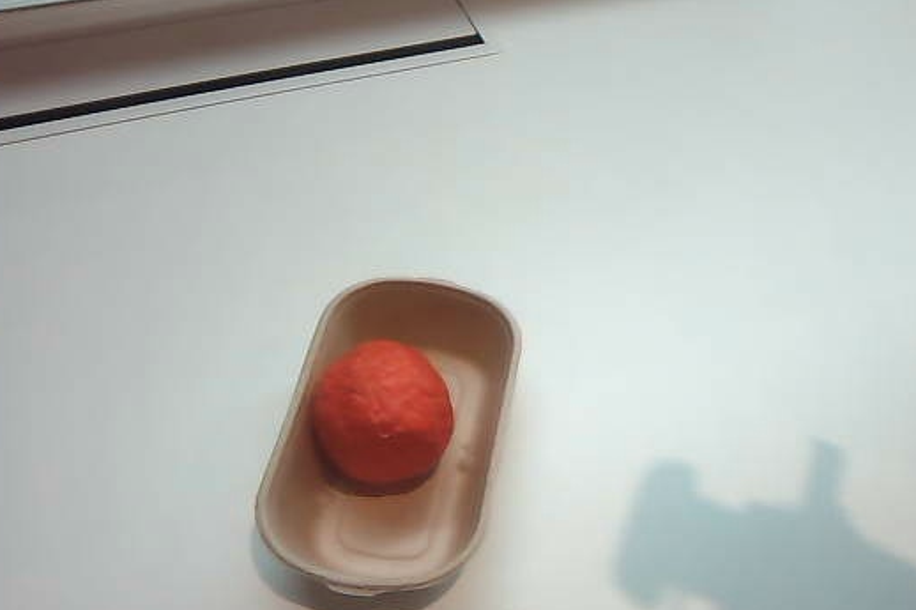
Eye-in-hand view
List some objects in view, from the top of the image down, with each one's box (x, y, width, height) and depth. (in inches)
1. beige cardboard tray: [256, 279, 264, 317]; 17.2 in
2. red ball: [311, 339, 143, 147]; 15.9 in

